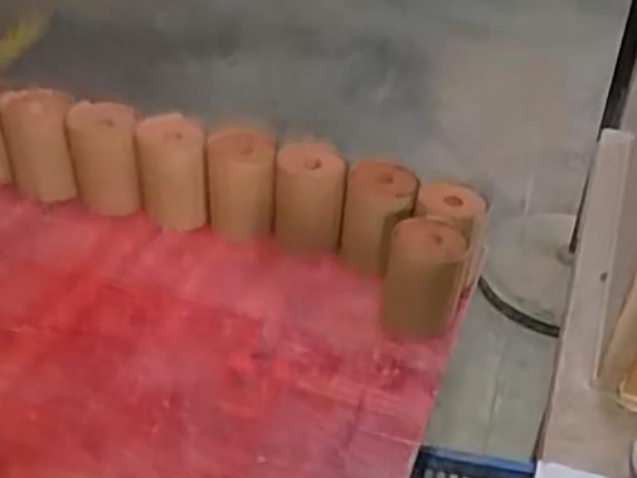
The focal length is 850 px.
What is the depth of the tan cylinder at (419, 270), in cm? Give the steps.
Edges: (434, 217), (415, 339)
Physical span ≈ 13.8 cm
Apparent span = √((434 − 415)² + (339 − 217)²) = 123 px
Depth = focal length × physical span ÷ apparent span = 850 × 13.8 ÷ 123 = 95.4 cm
